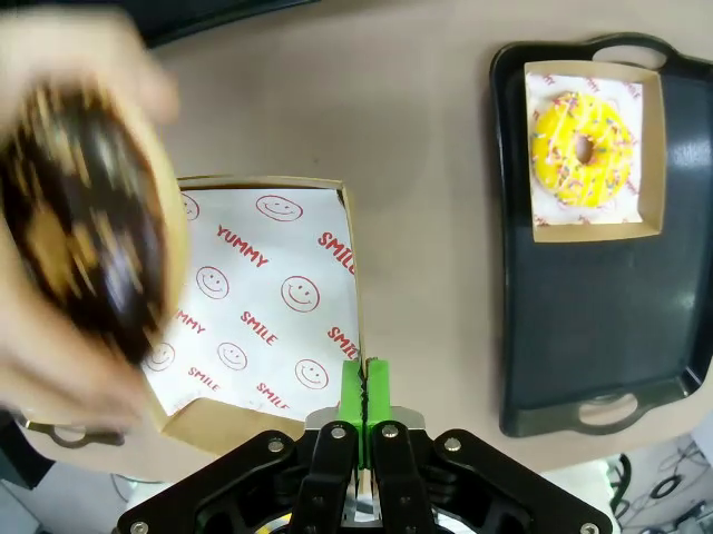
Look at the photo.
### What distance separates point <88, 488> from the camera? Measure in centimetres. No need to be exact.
203 cm

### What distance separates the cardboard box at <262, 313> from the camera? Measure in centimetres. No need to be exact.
17 cm

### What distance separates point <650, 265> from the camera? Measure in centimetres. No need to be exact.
34 cm

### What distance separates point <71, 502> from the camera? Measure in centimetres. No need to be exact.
217 cm

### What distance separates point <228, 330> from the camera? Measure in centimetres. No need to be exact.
18 cm

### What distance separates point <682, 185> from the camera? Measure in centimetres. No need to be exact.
31 cm

